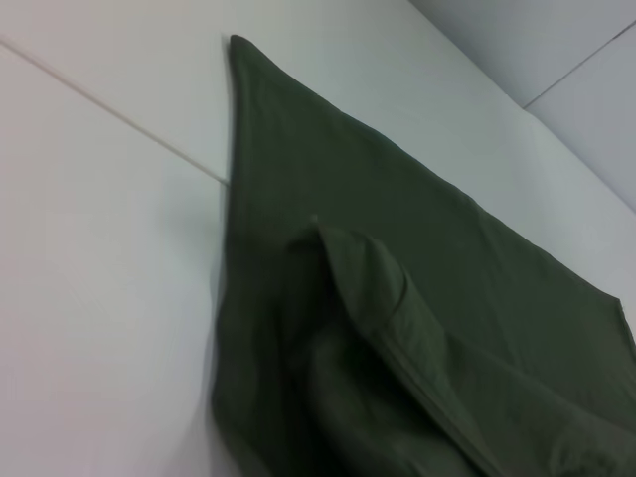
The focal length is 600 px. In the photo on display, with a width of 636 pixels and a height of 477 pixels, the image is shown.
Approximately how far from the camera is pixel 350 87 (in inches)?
20.17

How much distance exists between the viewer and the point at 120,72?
12.54 inches

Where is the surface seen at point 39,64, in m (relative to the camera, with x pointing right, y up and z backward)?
(-0.125, 0.082, -0.281)

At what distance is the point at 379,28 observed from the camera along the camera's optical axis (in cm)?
65.1

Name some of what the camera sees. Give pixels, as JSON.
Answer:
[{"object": "folded ridge", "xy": [378, 299]}]

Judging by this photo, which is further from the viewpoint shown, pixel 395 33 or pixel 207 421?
pixel 395 33

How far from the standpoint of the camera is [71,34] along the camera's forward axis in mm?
308

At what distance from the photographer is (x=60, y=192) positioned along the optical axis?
24.9 centimetres

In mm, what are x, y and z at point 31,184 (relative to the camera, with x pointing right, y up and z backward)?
(-110, 23, -241)

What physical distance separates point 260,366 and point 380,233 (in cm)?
16.9

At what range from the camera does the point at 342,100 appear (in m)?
0.487

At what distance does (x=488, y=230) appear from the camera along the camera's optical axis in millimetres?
539

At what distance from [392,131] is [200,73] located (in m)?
0.205

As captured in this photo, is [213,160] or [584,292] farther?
[584,292]

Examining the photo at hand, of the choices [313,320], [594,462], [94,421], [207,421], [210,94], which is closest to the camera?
[94,421]

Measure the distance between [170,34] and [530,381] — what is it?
1.078ft

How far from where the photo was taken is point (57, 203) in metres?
0.245

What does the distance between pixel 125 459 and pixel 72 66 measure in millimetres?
190
